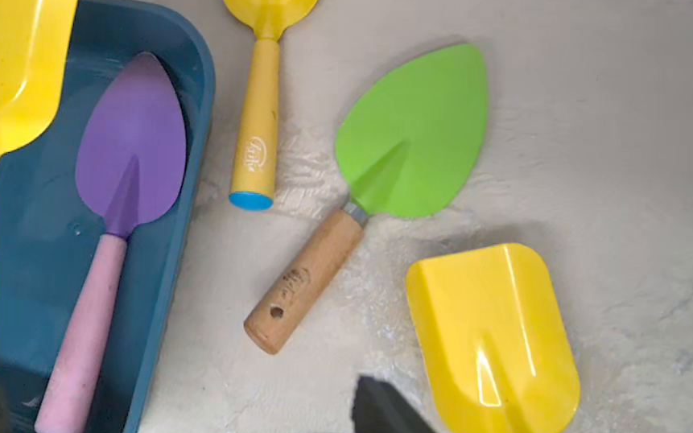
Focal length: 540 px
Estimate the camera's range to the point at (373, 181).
The range from the camera to the point at (373, 181) is 34.2 centimetres.

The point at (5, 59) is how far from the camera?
In camera coordinates, the point at (5, 59) has a depth of 19.4 centimetres.

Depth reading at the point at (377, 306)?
The estimated depth of the point at (377, 306) from the camera is 34.1 centimetres.

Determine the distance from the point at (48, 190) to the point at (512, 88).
The segment joining the point at (48, 190) and the point at (512, 88) has a length of 29.8 centimetres.

